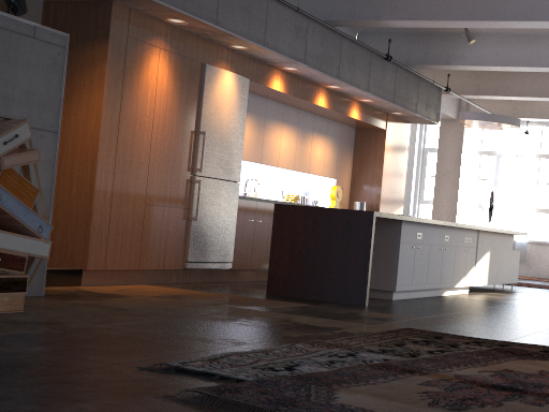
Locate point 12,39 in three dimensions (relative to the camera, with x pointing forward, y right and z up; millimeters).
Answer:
(7583, -1964, 1264)

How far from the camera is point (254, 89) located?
1236 centimetres

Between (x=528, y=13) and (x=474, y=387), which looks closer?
(x=474, y=387)

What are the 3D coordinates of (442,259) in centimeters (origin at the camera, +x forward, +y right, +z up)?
(1193, 213, -68)

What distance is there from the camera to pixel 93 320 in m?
6.60

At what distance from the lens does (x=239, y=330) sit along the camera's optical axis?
21.6 feet

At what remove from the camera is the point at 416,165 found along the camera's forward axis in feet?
78.2

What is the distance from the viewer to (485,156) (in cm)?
2314

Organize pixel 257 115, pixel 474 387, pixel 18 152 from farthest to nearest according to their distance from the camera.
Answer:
pixel 257 115 → pixel 18 152 → pixel 474 387

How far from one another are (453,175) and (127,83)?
1209cm

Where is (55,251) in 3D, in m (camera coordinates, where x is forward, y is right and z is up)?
(9.46, -2.06, -0.44)

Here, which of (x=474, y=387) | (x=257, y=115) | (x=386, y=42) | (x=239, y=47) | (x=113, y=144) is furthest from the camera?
(x=386, y=42)

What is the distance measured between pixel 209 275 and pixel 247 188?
2.31m

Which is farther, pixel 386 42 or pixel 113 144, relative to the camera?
pixel 386 42

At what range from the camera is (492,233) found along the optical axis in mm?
13932

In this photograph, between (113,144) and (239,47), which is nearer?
(113,144)

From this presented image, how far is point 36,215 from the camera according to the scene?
6.88 m

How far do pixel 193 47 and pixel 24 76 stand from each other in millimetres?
3091

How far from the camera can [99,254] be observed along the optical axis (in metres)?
9.41

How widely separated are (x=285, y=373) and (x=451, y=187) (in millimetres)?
16260

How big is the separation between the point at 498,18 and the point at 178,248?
4734 mm

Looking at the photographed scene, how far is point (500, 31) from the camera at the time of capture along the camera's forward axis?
14.2 metres

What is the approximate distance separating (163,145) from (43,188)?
7.75 ft
